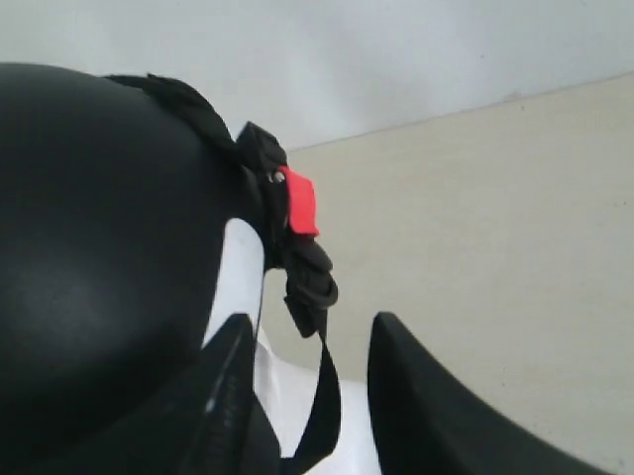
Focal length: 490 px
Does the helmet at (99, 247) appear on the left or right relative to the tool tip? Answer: left
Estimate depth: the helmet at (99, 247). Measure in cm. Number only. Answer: 11.8
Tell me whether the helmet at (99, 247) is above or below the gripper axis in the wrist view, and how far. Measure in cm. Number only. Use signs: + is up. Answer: 2.4
